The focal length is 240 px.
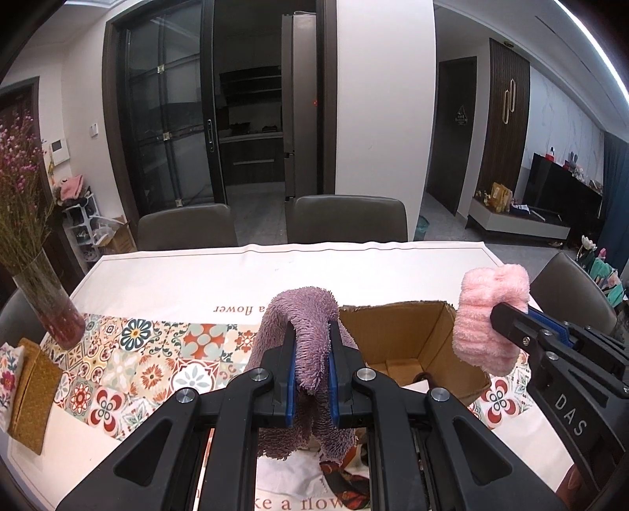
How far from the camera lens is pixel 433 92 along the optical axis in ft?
3.370

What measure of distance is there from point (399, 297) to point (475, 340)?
0.419 meters

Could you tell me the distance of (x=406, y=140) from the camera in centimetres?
123.9

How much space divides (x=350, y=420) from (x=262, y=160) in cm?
351.2

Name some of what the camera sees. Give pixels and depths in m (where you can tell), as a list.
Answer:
- woven mat (34, 389)
- open cardboard box (397, 338): 0.352 m
- patterned runner (130, 354): 0.389 m
- fuzzy purple cloth (305, 315): 0.106 m
- pink cloth (488, 311): 0.126 m

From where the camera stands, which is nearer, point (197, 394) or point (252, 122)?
point (197, 394)

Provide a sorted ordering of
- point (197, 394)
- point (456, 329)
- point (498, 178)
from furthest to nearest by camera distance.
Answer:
point (498, 178) → point (456, 329) → point (197, 394)

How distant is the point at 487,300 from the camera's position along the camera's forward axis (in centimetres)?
12.6

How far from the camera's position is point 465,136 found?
219.1 centimetres

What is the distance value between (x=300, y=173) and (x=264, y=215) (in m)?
1.047

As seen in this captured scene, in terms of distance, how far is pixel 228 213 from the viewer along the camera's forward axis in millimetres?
706

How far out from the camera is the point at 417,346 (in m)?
0.371

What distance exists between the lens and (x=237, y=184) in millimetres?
3319

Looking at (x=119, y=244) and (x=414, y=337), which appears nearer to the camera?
(x=414, y=337)

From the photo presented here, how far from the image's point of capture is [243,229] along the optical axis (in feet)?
7.465

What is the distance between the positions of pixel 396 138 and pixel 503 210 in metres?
1.698

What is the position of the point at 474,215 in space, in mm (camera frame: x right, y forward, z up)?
(1815, 2211, 580)

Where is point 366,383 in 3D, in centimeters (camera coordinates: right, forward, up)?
(1.9, 7.4, -3.9)
